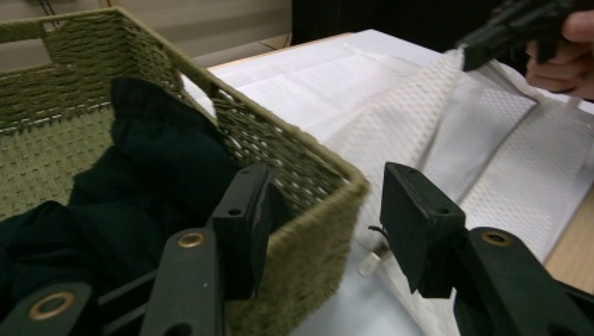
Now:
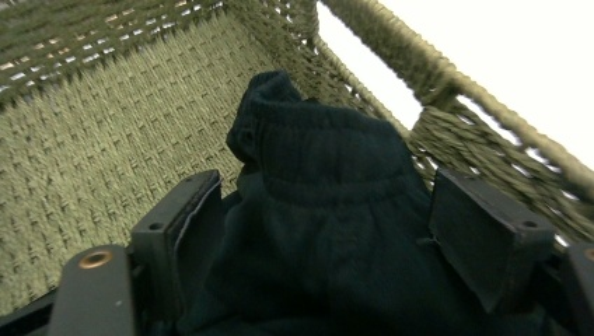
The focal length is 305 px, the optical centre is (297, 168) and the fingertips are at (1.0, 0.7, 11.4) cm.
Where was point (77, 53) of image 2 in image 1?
[31, 116]
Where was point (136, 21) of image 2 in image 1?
[81, 98]
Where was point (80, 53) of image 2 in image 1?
[33, 116]
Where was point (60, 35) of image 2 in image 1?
[22, 102]
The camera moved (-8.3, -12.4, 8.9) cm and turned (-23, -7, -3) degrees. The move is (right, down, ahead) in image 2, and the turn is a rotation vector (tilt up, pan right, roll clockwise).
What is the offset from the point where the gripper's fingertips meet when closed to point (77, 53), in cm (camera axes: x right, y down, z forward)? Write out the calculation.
In image 1: (31, 116)
Lens distortion: small
Without the rotation = (31, 116) rotated by (23, 7, 3) degrees = (60, -29)
Disparity in y = -29 - 53 = -82 px
Pixels from centre = -29 - 168 = -197 px
Depth = (focal length * move down - pixels from centre * move ahead) / disparity = (305 * (-12.4) - (-197) * 8.9) / (-82) = (-3782 - (-1753.3)) / (-82) = -2028.7 / (-82) = 24.7 cm
Right of the camera ≈ -18.0 cm
Down from the camera ≈ -9.4 cm
Offset = (right, down, depth) - fingertips = (-18.0, -9.4, 24.7) - (1.0, 0.7, 11.4) = (-19.0, -10.1, 13.3) cm
Between the fingers? no
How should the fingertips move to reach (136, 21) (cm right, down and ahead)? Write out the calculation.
In image 1: (81, 98)
Lens distortion: small
Without the rotation = (81, 98) rotated by (23, 7, 3) degrees = (105, -53)
Disparity in y = -53 - 21 = -74 px
Pixels from centre = -53 - 168 = -221 px
Depth = (focal length * move down - pixels from centre * move ahead) / disparity = (305 * (-12.4) - (-221) * 8.9) / (-74) = (-3782 - (-1966.9)) / (-74) = -1815.1 / (-74) = 24.5 cm
Right of the camera ≈ -13.1 cm
Down from the camera ≈ -11.9 cm
Offset = (right, down, depth) - fingertips = (-13.1, -11.9, 24.5) - (1.0, 0.7, 11.4) = (-14.1, -12.6, 13.1) cm
Between the fingers? no
